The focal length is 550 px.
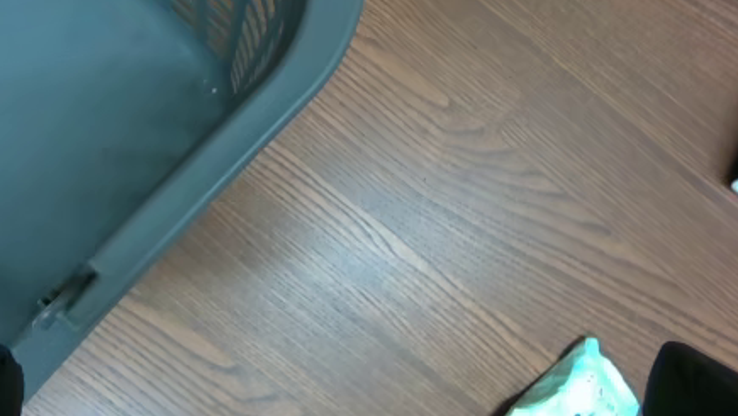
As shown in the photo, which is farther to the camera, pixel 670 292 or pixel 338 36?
pixel 670 292

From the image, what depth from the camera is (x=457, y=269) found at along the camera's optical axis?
18.98 inches

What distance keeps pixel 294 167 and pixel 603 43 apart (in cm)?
30.4

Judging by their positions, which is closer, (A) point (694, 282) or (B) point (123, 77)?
(B) point (123, 77)

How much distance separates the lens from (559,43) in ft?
1.658

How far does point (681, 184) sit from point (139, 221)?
1.666ft

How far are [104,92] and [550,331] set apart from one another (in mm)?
425

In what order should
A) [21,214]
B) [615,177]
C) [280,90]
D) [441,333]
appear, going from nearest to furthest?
[280,90]
[21,214]
[441,333]
[615,177]

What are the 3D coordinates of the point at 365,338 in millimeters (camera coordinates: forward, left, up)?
(465, 4, -108)

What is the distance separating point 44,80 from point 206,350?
0.249 m

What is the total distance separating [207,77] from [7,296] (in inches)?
8.99

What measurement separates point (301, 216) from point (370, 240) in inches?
2.43

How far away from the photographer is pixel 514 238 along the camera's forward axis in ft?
1.620

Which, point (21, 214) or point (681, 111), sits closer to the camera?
point (21, 214)

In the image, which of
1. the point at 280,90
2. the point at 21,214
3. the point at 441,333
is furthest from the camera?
the point at 441,333

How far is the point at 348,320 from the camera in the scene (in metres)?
0.462

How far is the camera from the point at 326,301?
458 millimetres

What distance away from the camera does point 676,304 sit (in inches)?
20.71

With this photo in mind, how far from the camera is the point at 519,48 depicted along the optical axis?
0.498 metres

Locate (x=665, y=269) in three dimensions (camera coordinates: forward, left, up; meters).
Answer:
(0.524, -0.265, -0.054)

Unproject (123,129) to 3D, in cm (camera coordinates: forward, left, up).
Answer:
(41.7, 19.5, 6.2)

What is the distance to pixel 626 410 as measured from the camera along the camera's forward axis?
0.493 m

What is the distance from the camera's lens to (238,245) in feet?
1.454
